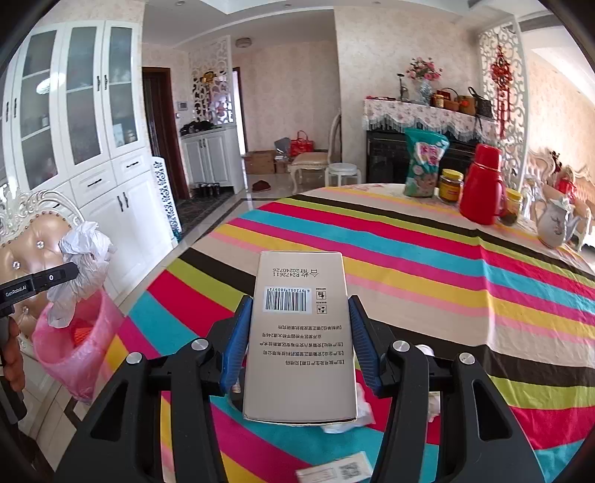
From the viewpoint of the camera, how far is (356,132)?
2341 mm

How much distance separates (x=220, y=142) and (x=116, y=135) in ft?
5.765

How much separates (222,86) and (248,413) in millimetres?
3617

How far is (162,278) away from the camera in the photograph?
0.415m

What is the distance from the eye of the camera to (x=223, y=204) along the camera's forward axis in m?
2.863

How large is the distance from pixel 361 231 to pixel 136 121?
1890 mm

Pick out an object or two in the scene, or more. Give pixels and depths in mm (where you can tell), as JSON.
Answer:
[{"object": "red thermos", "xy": [482, 190], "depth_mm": 496}, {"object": "striped tablecloth", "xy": [446, 268], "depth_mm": 389}, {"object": "padded chair", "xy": [30, 245]}, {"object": "bin", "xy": [74, 353]}, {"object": "beige cardboard box", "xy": [301, 334], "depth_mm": 95}, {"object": "bag", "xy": [82, 260]}]

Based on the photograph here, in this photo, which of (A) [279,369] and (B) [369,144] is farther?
(B) [369,144]

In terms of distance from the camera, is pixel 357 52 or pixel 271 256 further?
pixel 357 52

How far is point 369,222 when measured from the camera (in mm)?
564

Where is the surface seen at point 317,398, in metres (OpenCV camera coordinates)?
(0.007, 0.060, 0.075)

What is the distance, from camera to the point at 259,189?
10.501 feet

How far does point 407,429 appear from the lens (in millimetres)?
38

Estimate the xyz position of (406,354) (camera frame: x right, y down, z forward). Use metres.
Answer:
(0.036, 0.037, 0.066)

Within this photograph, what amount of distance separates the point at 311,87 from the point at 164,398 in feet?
13.725

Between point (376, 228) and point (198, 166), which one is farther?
point (198, 166)

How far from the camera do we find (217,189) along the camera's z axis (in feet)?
10.214

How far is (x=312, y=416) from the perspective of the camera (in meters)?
0.071
